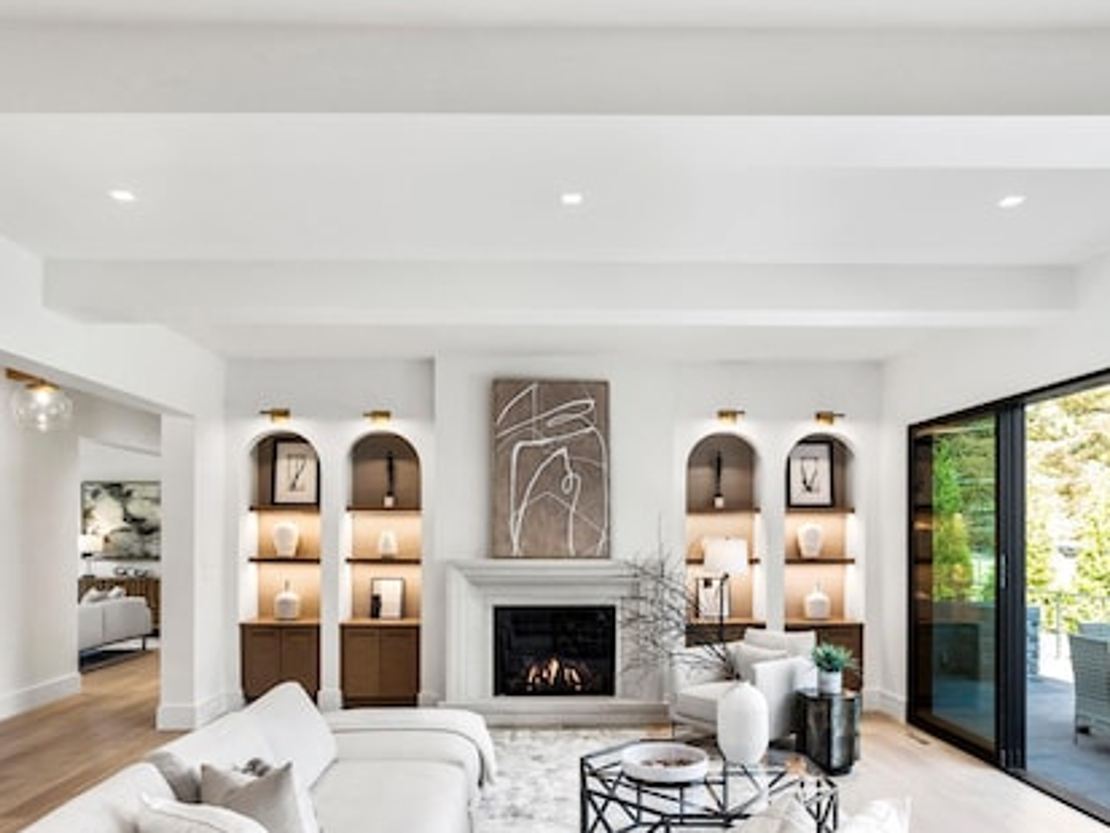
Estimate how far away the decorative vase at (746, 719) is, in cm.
346.3
